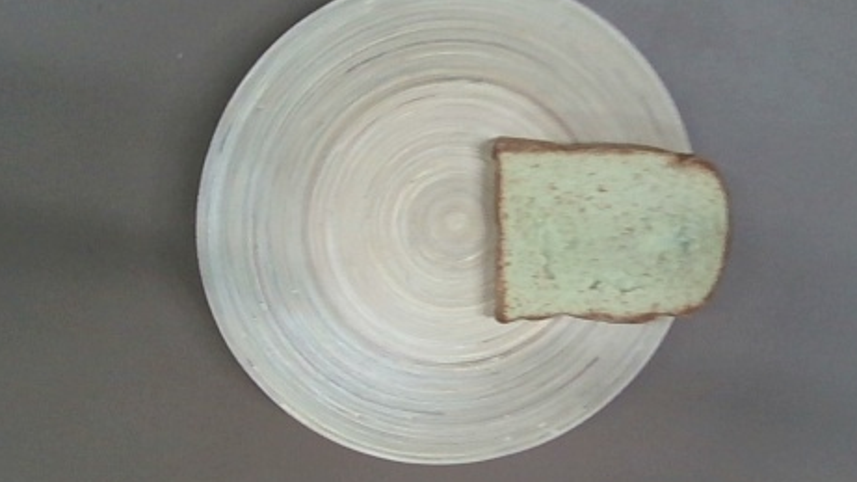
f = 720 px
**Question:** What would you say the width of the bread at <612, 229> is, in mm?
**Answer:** My estimate is 139 millimetres.

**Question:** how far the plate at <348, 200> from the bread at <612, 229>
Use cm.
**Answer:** About 16.2 centimetres, straight-line.

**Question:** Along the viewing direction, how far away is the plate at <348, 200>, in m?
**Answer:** The plate at <348, 200> sits about 0.439 metres away.

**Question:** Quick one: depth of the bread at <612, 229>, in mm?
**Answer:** I'd estimate 439 millimetres.

